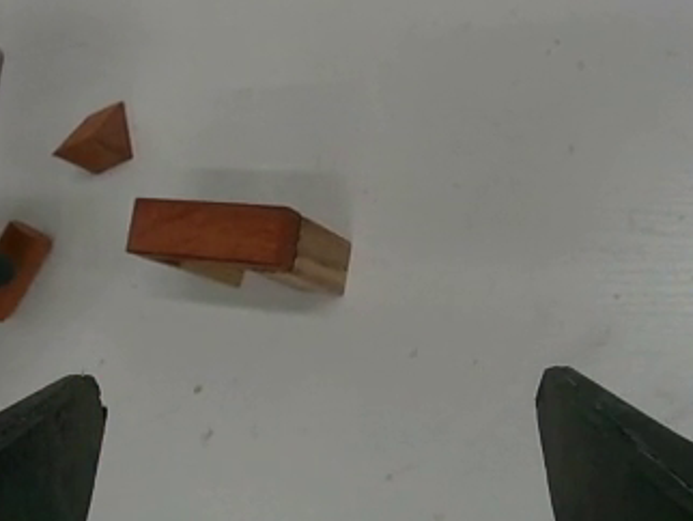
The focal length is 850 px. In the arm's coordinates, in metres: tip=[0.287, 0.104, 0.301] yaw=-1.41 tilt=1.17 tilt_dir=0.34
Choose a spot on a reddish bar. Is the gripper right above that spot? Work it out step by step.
Reddish bar: pixel (214, 231)
Spot straight below the gripper: (571, 458)
Error right in the image ≈ -0.149 m
Error up in the image ≈ 0.108 m
Image right, in the arm's axes = (cos(yaw), sin(yaw)) = (cos(-1.41), sin(-1.41)) = (0.160, -0.987)
Image up, in the arm's axes = (-sin(yaw), cos(yaw)) = (0.987, 0.160)
Move = error right · image right + error up · image up = -0.149 · (0.160, -0.987) + 0.108 · (0.987, 0.160) = (0.083, 0.164) m
Target = tip + move = (0.287, 0.104) + (0.083, 0.164) = (0.370, 0.268) m
Length of the move = √(0.083² + 0.164²) = 0.184 m
Lined up (within 0.02 m)? 0.184 ≥ 0.02, so no
